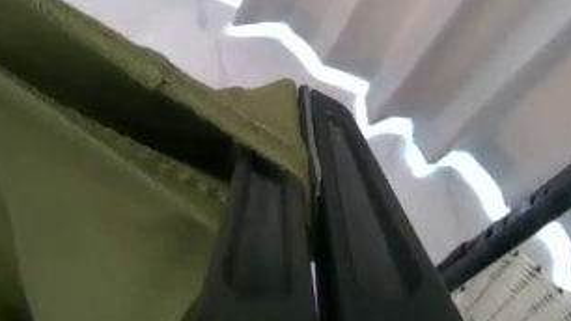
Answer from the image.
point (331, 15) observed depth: 143 centimetres.
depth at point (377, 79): 145 centimetres.
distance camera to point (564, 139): 130 centimetres.
